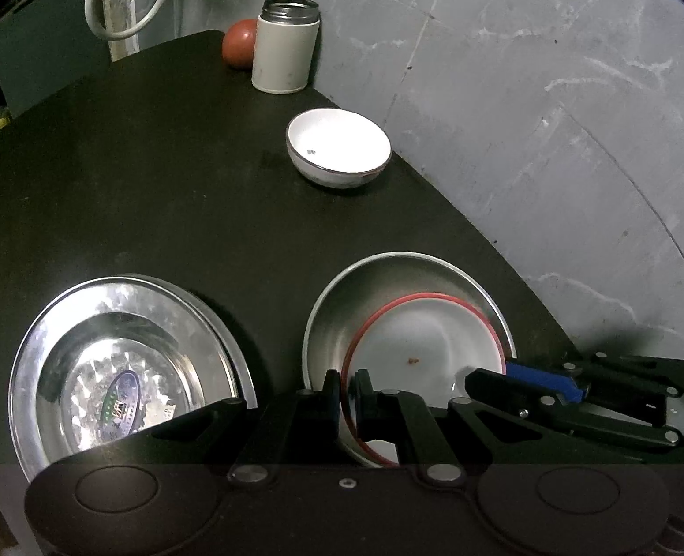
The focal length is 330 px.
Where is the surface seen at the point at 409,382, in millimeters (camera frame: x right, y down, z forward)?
(38, 59, 176)

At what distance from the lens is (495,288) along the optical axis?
261 millimetres

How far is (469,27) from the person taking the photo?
183 mm

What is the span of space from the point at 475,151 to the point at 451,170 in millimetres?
34

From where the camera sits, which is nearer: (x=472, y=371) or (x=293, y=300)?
(x=472, y=371)

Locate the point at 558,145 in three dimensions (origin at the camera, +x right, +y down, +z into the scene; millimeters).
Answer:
(158, -100, 189)

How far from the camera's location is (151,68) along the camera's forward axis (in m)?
0.324

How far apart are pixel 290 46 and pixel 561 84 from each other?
25.5cm

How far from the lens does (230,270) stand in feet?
0.715

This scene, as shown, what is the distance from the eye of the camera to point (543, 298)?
0.271 metres

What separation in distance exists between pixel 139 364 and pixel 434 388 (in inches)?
6.98

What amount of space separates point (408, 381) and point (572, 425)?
10.0 cm

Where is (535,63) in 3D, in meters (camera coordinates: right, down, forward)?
(0.134, -0.154, 0.165)

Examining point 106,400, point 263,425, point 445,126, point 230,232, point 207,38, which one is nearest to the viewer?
point 263,425

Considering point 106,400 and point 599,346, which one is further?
point 599,346

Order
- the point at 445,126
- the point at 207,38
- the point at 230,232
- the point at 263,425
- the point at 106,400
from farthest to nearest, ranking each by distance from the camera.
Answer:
the point at 207,38
the point at 445,126
the point at 230,232
the point at 106,400
the point at 263,425

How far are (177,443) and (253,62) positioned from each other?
37.8 centimetres

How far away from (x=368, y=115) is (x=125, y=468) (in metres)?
0.349

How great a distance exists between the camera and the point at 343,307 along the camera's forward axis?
0.177 metres

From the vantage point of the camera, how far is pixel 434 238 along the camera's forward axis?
27.0 centimetres

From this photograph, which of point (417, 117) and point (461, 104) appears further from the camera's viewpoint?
point (417, 117)

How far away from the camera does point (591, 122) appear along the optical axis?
0.519 feet

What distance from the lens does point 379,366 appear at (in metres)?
0.173
